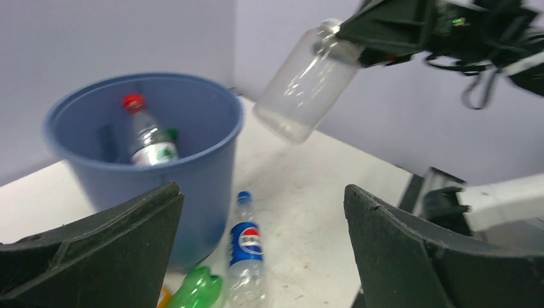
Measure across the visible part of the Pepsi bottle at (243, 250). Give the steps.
Physical span ≈ 5.6 cm
Edge pixels: (229, 252), (261, 248)
Span in pixels = √((261 − 229)² + (252 − 248)²) = 32 px
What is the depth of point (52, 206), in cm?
55.5
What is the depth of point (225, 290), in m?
0.461
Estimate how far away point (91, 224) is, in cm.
8.8
